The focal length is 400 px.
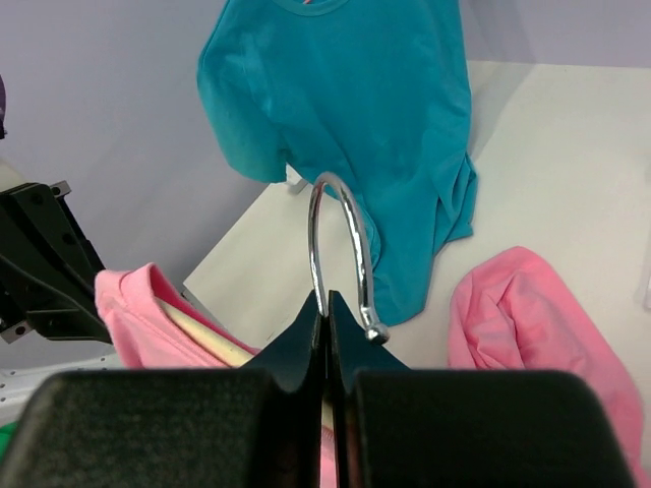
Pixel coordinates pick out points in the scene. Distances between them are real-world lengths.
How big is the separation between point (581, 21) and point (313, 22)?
0.409m

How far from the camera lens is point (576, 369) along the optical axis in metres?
0.397

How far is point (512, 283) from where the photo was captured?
18.64 inches

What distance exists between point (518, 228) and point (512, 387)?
0.561 m

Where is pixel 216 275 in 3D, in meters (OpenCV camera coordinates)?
(-0.222, 0.052, 0.778)

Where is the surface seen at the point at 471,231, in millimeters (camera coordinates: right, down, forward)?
(201, -24, 563)

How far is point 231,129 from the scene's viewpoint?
1.733 ft

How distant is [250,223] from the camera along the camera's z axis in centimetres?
82.1

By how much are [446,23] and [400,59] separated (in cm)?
8.5

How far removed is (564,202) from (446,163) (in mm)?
176

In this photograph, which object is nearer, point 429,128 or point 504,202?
point 504,202

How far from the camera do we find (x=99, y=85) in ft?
2.055

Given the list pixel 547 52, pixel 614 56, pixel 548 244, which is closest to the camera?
pixel 548 244

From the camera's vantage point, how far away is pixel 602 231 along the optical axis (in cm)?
48.3

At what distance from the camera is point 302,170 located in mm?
625

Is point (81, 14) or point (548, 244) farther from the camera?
point (81, 14)

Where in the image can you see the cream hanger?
(209, 338)

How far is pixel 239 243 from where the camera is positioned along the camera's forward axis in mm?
800
